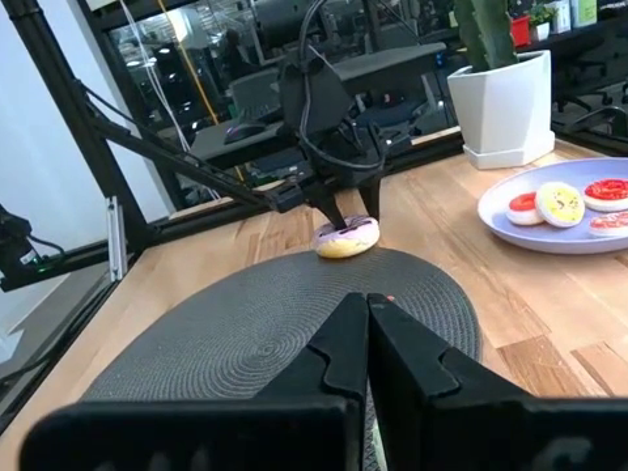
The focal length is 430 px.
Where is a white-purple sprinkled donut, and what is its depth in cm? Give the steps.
Position in the image: (338, 244)
Edge pixels: (314, 247), (378, 227)
Span in the image = √((378 - 314)² + (247 - 227)²) = 67 px
True span ≈ 7.9 cm
Distance from the camera = focal length · true span / span in the image = 430 · 7.9 / 67 = 50.7 cm
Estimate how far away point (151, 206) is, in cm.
329.6
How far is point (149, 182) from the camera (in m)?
3.29
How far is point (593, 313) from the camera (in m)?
0.32
